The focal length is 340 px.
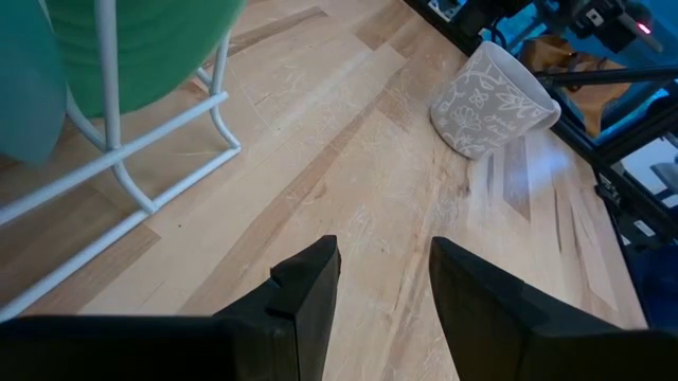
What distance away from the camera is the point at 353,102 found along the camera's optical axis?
33.3cm

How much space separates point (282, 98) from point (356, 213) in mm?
112

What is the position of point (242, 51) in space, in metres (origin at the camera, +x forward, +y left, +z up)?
(0.285, 0.083, 0.119)

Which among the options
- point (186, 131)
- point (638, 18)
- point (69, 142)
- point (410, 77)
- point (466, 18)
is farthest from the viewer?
point (638, 18)

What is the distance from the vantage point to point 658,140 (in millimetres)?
638

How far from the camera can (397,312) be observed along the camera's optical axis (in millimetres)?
218

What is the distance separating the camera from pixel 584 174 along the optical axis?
0.609 metres

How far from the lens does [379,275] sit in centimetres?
22.7

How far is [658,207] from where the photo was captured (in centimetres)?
66.2

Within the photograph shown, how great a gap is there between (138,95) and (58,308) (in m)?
0.088

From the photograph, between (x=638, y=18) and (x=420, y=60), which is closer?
(x=420, y=60)

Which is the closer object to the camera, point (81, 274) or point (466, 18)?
point (81, 274)

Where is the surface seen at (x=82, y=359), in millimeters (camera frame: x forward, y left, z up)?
(36, 28, -18)

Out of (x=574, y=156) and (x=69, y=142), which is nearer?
(x=69, y=142)

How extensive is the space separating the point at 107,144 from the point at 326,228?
0.129m

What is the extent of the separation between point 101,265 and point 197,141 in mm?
89

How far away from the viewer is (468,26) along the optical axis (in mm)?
627

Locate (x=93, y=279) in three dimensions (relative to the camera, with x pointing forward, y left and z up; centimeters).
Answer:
(14.1, 10.3, -3.6)

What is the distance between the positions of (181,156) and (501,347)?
0.186 meters

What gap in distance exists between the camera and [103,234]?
0.497 feet

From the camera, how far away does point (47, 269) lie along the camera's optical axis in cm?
13.4

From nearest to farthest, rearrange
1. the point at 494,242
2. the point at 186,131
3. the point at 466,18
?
1. the point at 186,131
2. the point at 494,242
3. the point at 466,18

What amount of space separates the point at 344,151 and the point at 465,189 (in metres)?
0.146
